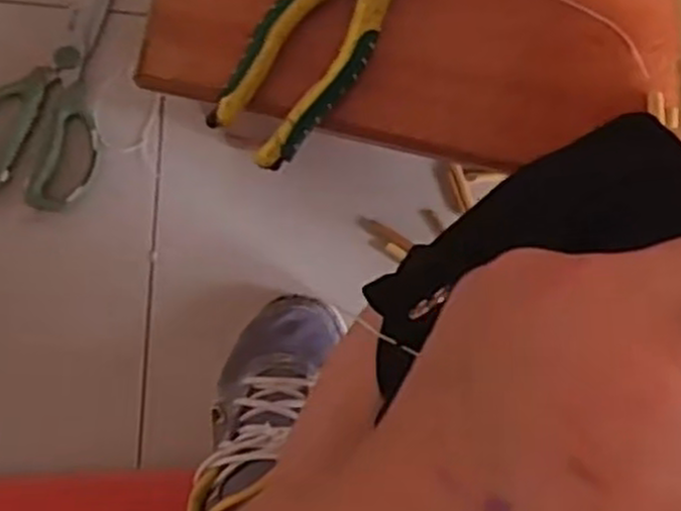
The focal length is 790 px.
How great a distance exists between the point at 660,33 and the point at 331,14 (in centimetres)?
18.6

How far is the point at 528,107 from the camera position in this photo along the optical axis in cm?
44.6

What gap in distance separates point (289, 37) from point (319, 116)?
0.045 meters

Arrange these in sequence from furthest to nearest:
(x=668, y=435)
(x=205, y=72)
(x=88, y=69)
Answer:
(x=88, y=69) → (x=205, y=72) → (x=668, y=435)

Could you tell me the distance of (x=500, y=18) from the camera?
0.445m

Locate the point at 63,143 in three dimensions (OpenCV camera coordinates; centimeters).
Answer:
(-21.7, -8.8, 65.5)

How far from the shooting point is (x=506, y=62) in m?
0.445

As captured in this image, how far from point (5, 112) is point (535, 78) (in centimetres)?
44.9

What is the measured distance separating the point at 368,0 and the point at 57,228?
372 millimetres

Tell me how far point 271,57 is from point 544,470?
1.122 ft

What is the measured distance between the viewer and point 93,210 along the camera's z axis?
67.2 centimetres

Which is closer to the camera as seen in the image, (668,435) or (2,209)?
(668,435)

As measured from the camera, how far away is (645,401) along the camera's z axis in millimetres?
104

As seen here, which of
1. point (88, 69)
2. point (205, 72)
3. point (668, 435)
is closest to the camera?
point (668, 435)

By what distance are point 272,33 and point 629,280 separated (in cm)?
32.8

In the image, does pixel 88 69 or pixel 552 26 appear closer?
pixel 552 26

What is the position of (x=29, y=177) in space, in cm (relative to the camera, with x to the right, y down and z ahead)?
(-24.1, -6.1, 65.3)

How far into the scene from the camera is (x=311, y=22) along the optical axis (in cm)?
42.8

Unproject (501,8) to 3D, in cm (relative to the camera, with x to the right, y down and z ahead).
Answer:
(9.2, -14.0, 44.4)

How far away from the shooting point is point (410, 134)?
1.440 ft

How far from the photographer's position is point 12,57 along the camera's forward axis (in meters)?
0.801

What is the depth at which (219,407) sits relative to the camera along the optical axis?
0.623 metres

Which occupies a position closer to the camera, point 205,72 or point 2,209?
point 205,72
